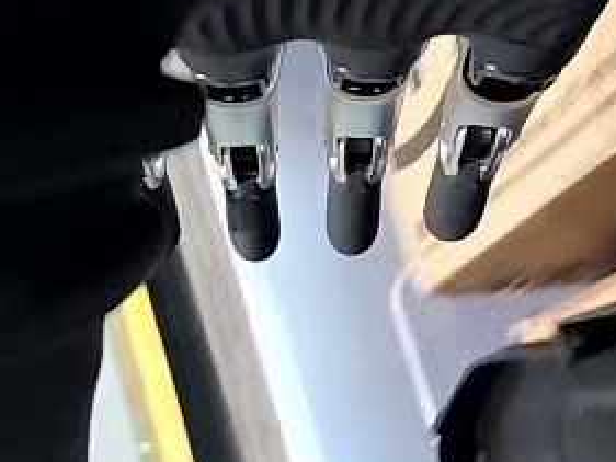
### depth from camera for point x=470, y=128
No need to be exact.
about 14 centimeters

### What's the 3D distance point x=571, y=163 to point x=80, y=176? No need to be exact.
about 21 centimeters

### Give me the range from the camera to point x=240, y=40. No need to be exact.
about 8 centimeters

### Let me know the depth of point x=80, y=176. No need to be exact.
about 5 centimeters

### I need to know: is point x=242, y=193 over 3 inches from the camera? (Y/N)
Y

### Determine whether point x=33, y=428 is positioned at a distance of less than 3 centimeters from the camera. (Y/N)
N

